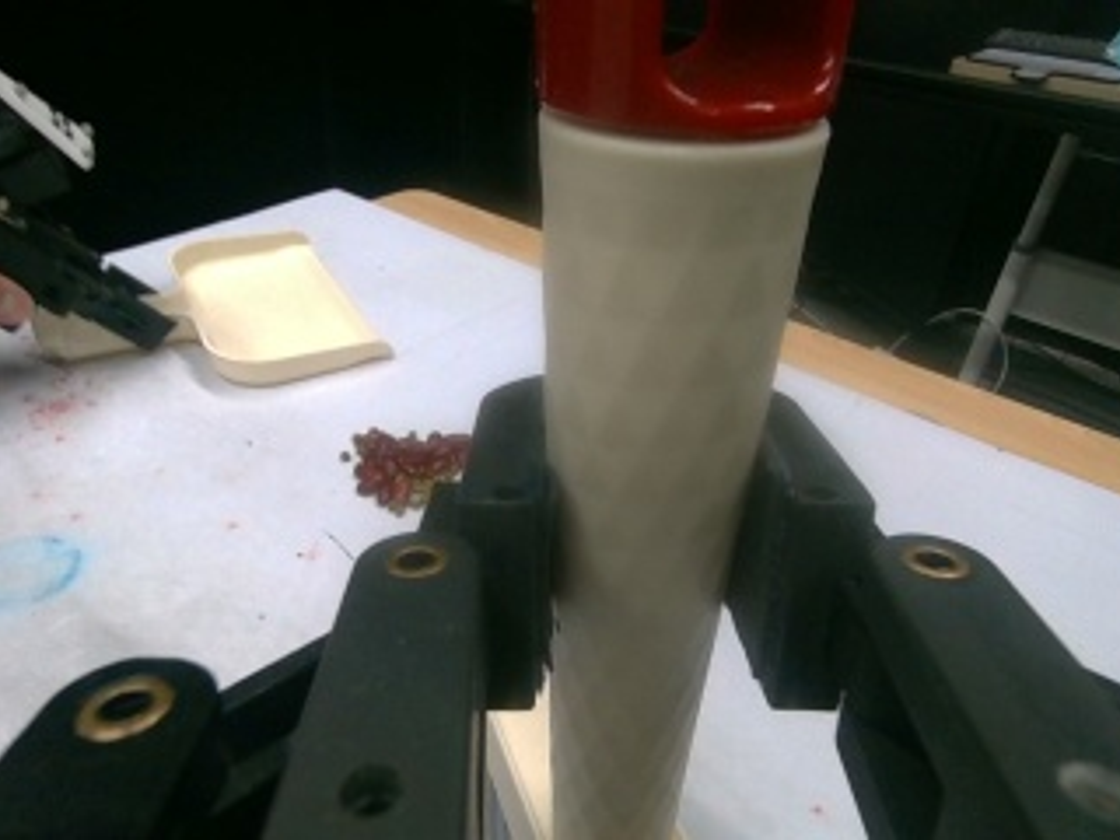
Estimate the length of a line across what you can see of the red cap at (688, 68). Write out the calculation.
Real span ≈ 2.5 cm
Edge pixels: (540, 68), (841, 68)
Span in the image = 841 - 540 = 301 px
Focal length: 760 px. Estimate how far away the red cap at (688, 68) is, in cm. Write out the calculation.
Distance from the camera = focal length * real span / span in the image = 760 * 2.5 / 301 = 6.3 cm
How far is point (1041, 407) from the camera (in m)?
1.741
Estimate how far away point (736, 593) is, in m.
0.090
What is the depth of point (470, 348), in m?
0.488
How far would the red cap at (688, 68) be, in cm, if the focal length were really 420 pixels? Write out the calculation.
Distance from the camera = focal length * real span / span in the image = 420 * 2.5 / 301 = 3.5 cm
